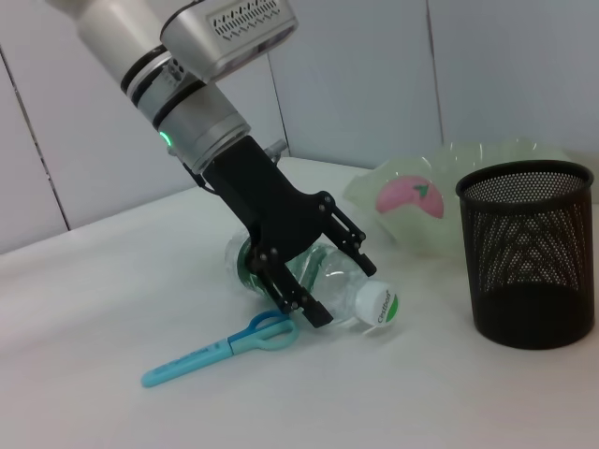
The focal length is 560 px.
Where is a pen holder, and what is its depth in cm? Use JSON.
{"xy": [527, 219], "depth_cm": 33.9}
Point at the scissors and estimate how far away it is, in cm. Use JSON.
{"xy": [255, 337], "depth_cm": 44.5}
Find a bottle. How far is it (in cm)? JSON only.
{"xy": [354, 298], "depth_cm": 42.2}
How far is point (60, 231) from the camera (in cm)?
87.6
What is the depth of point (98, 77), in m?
0.849
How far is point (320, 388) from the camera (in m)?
0.381
